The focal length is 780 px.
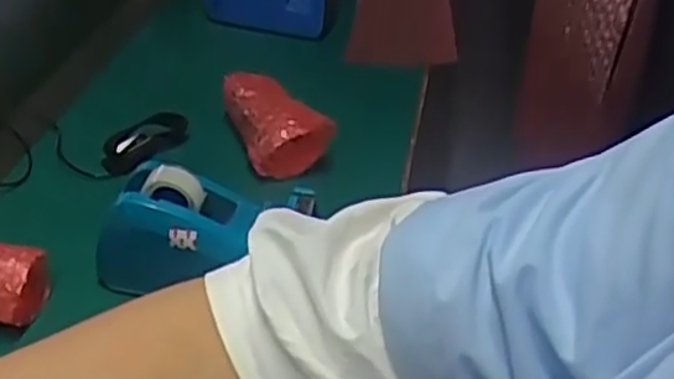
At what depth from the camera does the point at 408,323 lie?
0.277m

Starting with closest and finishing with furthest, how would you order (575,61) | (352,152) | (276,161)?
1. (276,161)
2. (575,61)
3. (352,152)

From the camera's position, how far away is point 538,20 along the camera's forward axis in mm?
883

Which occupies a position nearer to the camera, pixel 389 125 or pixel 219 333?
pixel 219 333

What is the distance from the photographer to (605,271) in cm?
24.3

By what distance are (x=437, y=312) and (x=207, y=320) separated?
9.7 cm

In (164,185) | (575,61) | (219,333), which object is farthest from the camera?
(575,61)

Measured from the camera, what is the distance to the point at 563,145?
37.59 inches

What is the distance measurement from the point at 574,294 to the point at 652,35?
81.9 cm

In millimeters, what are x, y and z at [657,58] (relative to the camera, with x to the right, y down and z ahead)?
(381, -153, 999)

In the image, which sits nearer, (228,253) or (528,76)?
(228,253)

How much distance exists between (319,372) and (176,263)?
0.217 m

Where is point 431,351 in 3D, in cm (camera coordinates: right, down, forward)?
(3.3, 5.6, 27.1)

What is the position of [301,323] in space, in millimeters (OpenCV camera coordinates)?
(-13, 50, 289)

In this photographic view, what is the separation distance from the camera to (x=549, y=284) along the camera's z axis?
0.250 m

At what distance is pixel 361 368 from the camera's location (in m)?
0.287

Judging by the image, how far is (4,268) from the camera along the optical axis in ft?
1.459

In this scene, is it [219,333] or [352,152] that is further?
[352,152]

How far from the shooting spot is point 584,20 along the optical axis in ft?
2.817

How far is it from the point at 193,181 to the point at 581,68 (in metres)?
0.543

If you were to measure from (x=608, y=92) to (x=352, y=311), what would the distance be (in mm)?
721

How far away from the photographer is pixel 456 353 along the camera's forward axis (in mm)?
262

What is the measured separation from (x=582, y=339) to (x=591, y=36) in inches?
26.44
